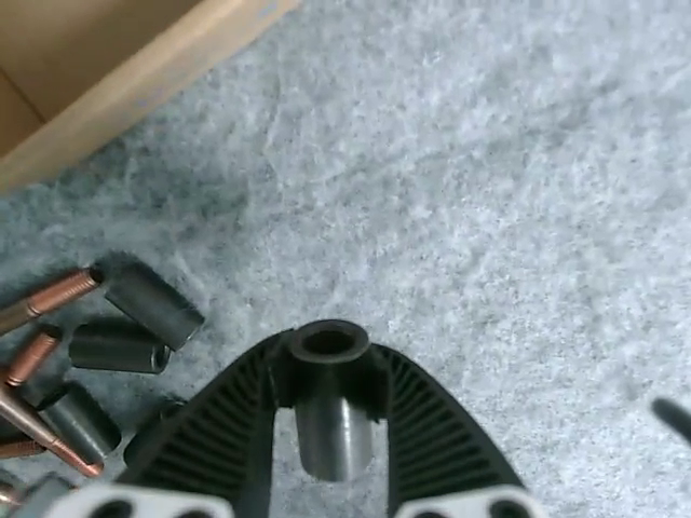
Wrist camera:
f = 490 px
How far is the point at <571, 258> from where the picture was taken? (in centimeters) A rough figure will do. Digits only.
19

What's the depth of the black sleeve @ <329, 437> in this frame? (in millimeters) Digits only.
117

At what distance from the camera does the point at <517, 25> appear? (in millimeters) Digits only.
155

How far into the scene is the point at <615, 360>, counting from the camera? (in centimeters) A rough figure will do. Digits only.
20

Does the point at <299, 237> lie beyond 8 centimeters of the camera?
yes

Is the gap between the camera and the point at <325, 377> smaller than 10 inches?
yes

